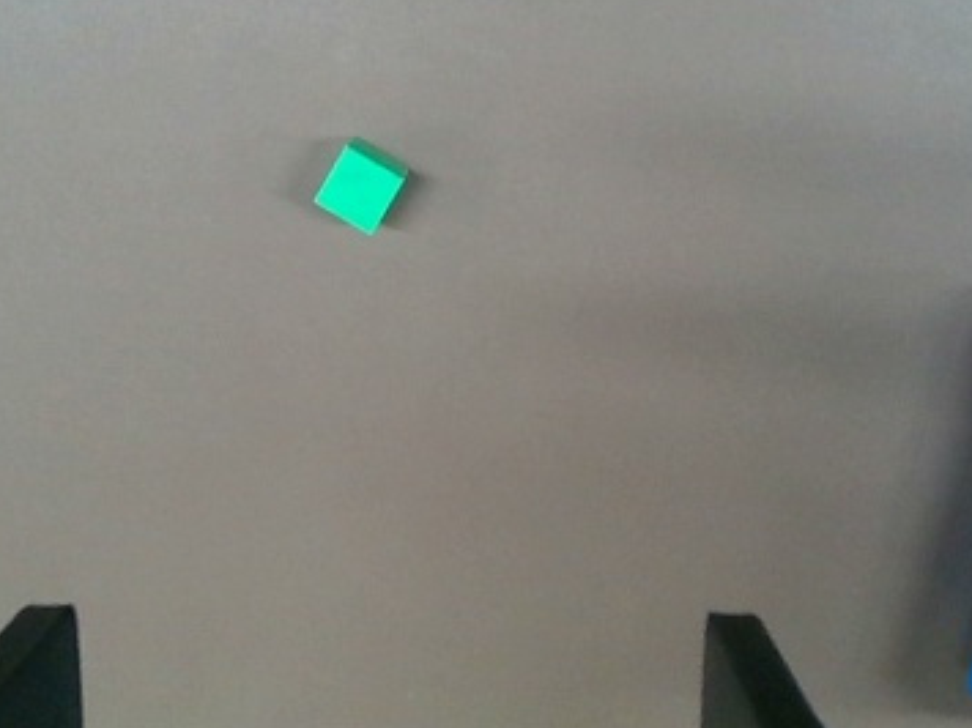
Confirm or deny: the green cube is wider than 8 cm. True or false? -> False
